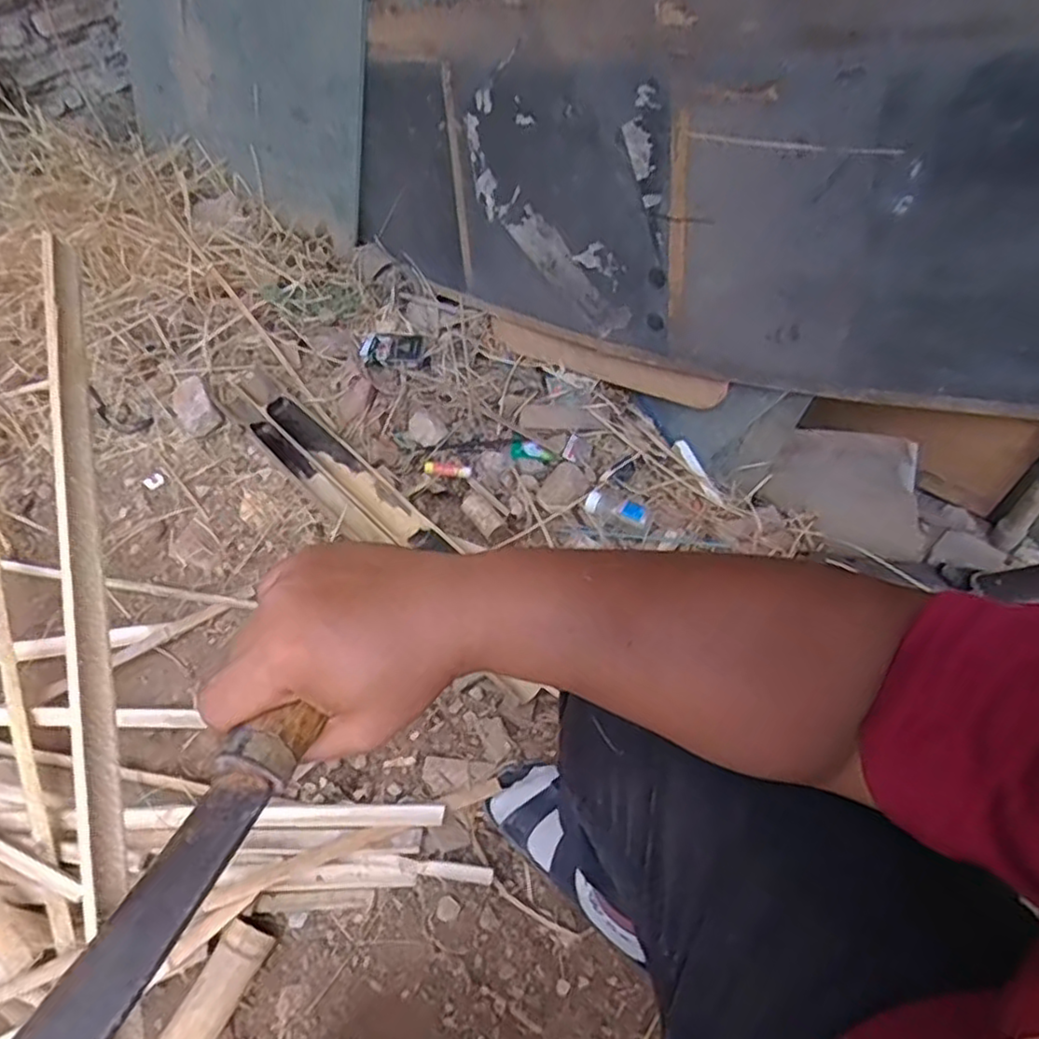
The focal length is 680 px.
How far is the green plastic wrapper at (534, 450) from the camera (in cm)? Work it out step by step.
Endpoints: (509, 450), (554, 456)
Physical span ≈ 6.9 cm
Apparent span = sqrt((554 - 509)^2 + (456 - 450)^2) = 45 px
Distance from the camera = focal length * physical span / apparent span = 680 * 6.9 / 45 = 104.3 cm
